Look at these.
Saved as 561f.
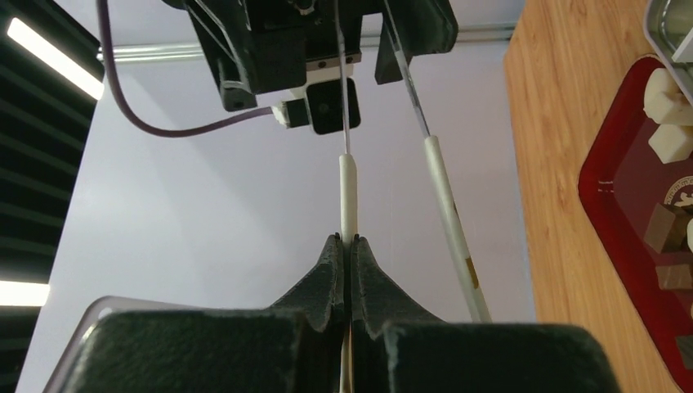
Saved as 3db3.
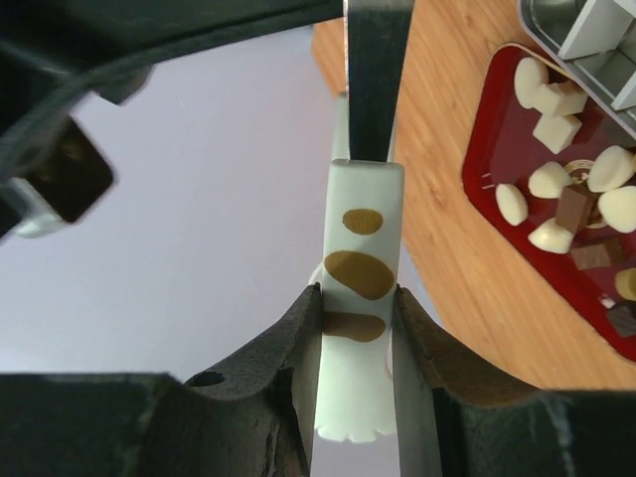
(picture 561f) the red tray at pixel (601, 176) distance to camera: 382 millimeters.
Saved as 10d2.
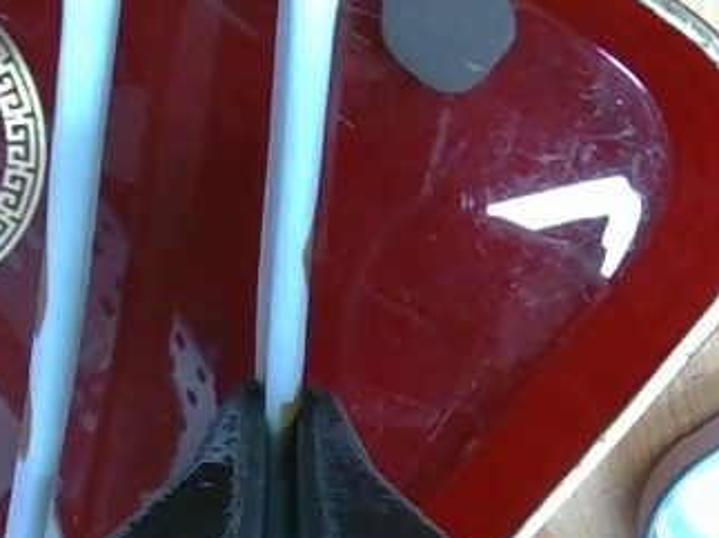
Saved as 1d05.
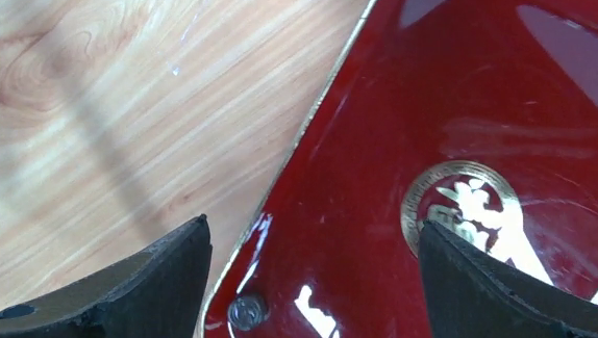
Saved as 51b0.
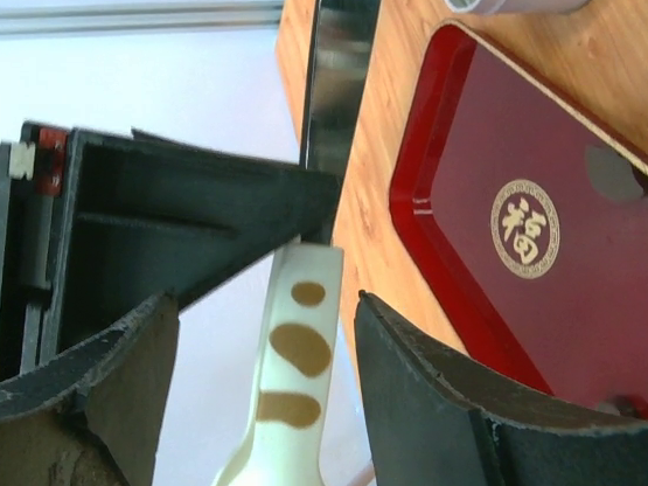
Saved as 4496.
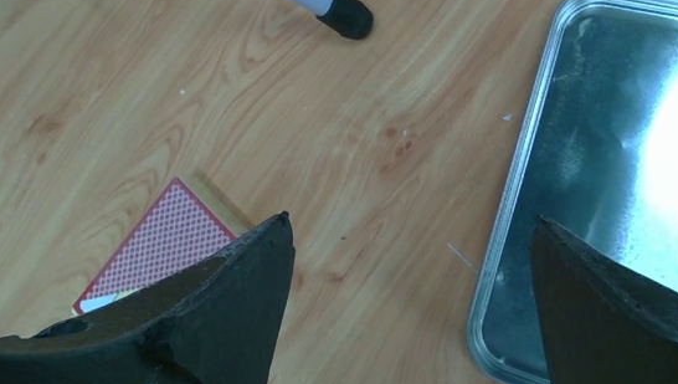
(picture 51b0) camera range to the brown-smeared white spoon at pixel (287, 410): 172 millimeters.
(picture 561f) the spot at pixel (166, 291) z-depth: 653 millimeters.
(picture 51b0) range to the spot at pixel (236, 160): 152 millimeters.
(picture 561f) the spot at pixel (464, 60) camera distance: 752 millimeters.
